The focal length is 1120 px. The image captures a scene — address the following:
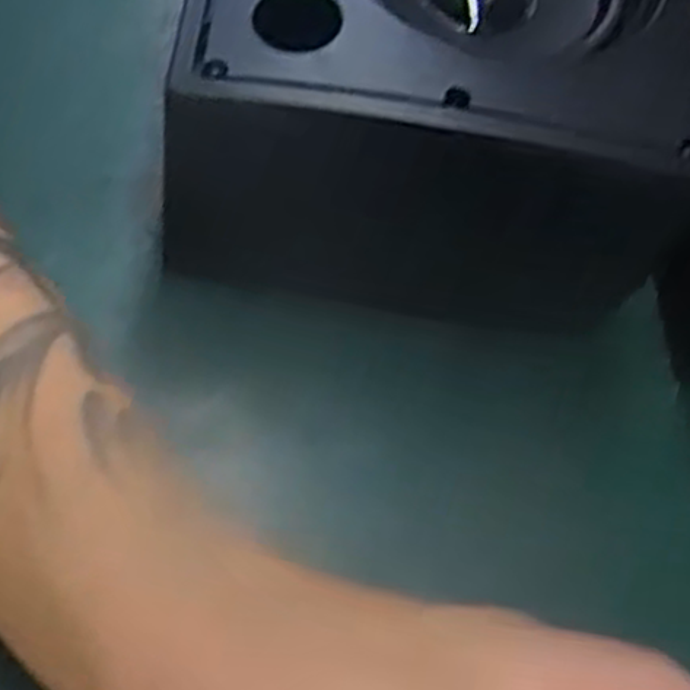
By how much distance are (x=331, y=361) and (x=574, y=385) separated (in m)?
0.064

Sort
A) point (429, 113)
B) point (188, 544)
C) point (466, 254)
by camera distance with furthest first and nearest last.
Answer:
1. point (466, 254)
2. point (429, 113)
3. point (188, 544)

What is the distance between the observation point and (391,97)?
229 mm

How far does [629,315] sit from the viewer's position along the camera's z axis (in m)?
0.289

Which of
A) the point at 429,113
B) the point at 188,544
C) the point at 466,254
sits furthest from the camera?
the point at 466,254

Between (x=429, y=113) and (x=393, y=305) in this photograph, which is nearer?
(x=429, y=113)

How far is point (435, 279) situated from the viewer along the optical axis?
0.286 metres

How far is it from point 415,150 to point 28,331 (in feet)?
0.292

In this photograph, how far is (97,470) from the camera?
196 millimetres

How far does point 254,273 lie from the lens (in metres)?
0.292

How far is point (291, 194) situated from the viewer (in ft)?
0.862

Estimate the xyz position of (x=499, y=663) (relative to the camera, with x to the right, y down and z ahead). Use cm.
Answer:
(2.3, 4.9, 18.2)

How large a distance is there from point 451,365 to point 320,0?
0.112 metres

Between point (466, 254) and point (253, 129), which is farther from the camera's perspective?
point (466, 254)

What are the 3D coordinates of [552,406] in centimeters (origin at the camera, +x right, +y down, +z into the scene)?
(5.5, 1.6, 31.3)

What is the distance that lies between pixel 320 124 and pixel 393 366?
0.096m

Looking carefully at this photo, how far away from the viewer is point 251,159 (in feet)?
0.824

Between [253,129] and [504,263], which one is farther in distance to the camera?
[504,263]

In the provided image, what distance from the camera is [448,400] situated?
318 millimetres

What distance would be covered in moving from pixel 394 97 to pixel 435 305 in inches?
3.12

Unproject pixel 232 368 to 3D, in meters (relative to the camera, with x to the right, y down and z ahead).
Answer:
(-0.032, 0.007, 0.317)

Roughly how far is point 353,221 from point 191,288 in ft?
0.177

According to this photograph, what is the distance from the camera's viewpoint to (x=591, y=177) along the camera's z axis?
9.58 inches
